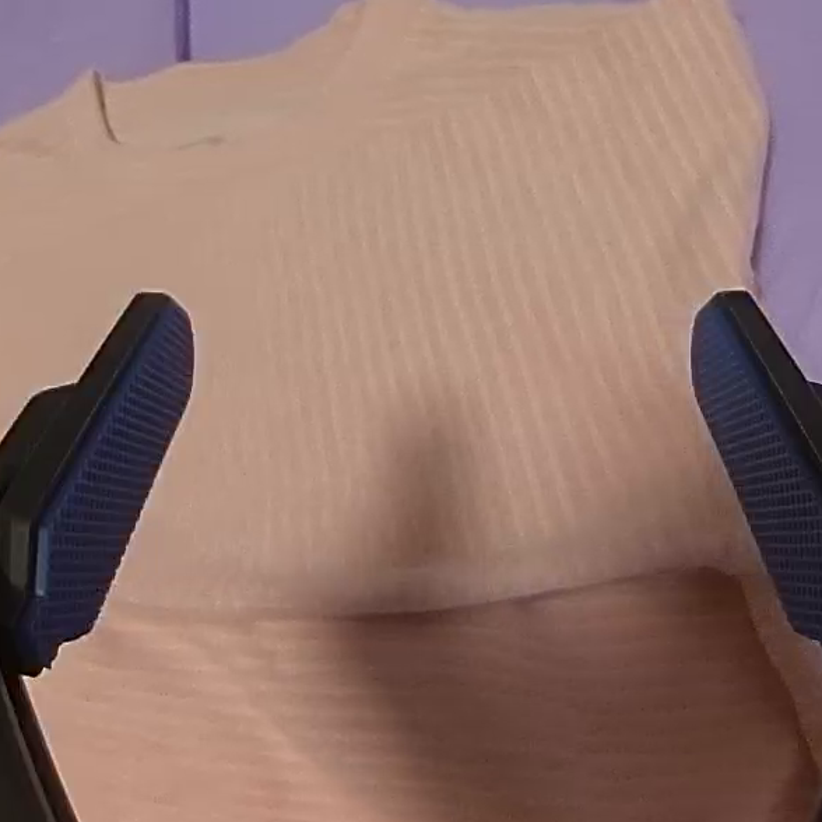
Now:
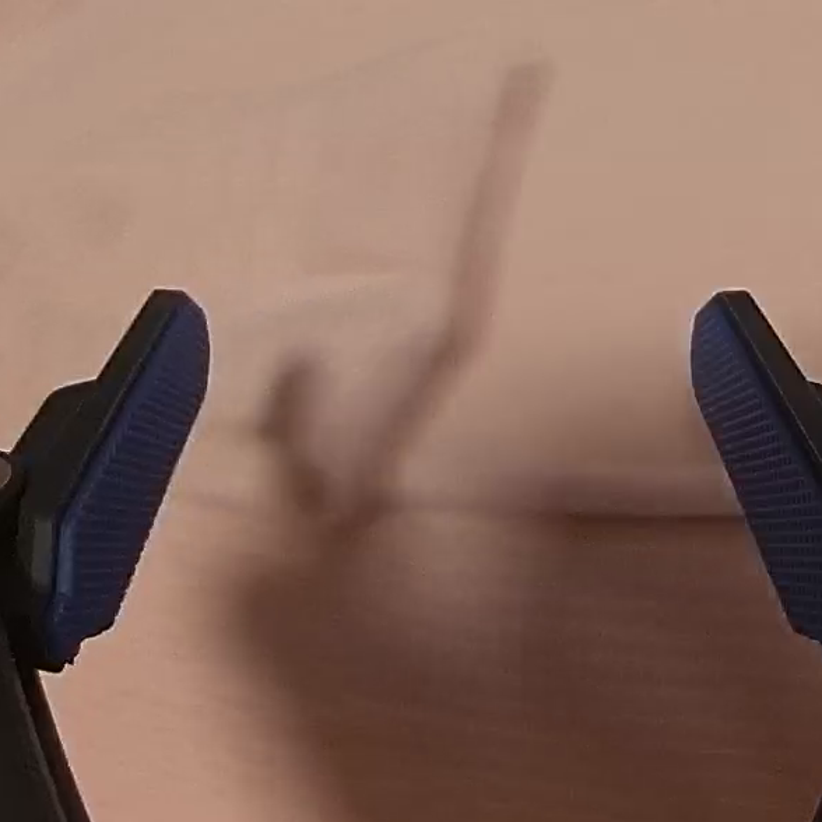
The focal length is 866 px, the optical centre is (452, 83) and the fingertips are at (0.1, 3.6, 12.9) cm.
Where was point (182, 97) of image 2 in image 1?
[15, 313]
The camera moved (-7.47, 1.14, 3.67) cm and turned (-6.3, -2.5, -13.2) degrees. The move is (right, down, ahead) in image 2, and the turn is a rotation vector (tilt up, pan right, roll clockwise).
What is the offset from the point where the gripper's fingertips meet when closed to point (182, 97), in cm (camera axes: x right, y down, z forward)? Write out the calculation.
In image 1: (15, 313)
Lens distortion: too large to triangulate
Depth by eye ≈ 24.1 cm
Right of the camera ≈ -7.8 cm
Down from the camera ≈ 0.4 cm
From the fingertips = (right, down, depth) − fingertips = (-7.8, 0.4, 24.1) − (0.1, 3.6, 12.9) = (-7.9, -3.2, 11.2) cm
Between the fingers? no
